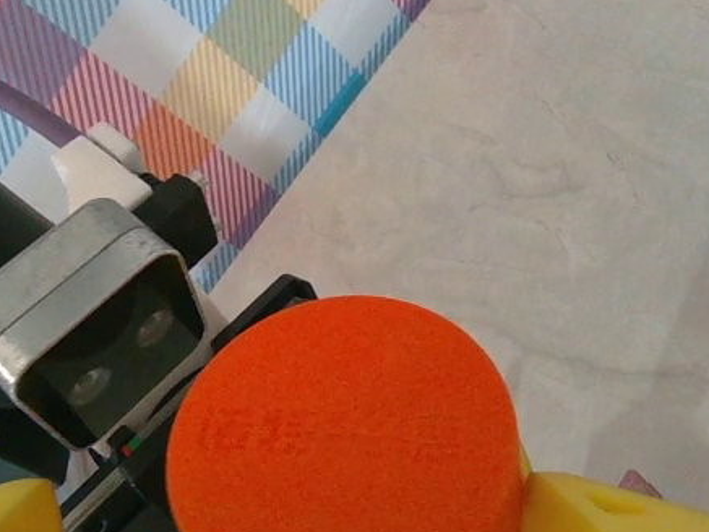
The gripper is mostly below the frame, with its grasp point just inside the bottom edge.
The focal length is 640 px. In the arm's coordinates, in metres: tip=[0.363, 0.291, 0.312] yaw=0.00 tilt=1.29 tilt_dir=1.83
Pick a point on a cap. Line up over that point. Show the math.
Cap: pixel (344, 456)
Going straight down, the gripper lands at: (284, 511)
Offset right in the picture ≈ 0.015 m
Offset up in the picture ≈ 0.002 m
Picture right, in the arm's axes = (cos(yaw), sin(yaw)) = (cos(0.00), sin(0.00)) = (1.000, 0.000)
Picture up, in the arm's axes = (-sin(yaw), cos(yaw)) = (0.000, 1.000)
Move = offset right · picture right + offset up · picture up = 0.015 · (1.000, 0.000) + 0.002 · (0.000, 1.000) = (0.015, 0.002) m
New position = tip + move = (0.363, 0.291) + (0.015, 0.002) = (0.378, 0.293) m
Length of the move = √(0.015² + 0.002²) = 0.015 m
Already lined up (within 0.02 m)? 0.015 < 0.02, so yes
